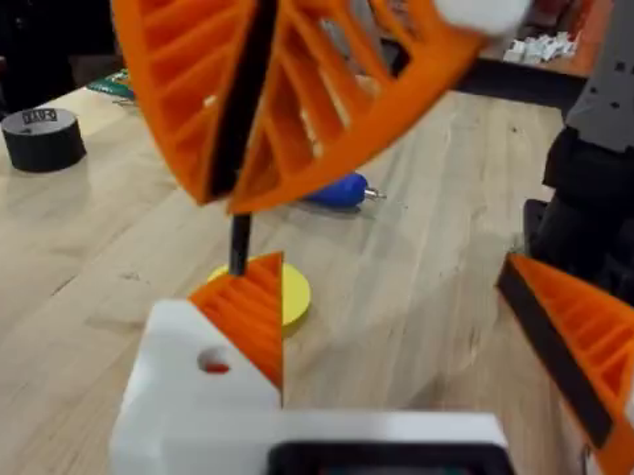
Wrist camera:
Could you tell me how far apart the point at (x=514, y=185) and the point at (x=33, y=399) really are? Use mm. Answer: 576 millimeters
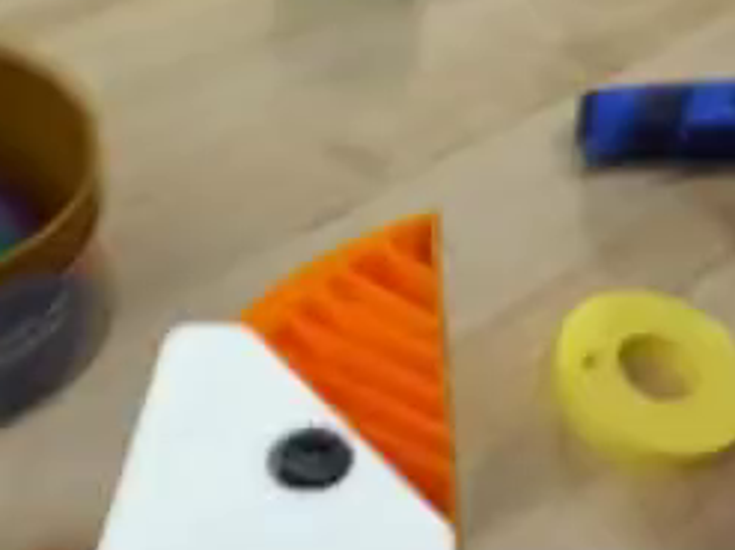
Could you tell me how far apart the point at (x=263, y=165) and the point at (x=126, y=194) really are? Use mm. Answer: 69 millimeters
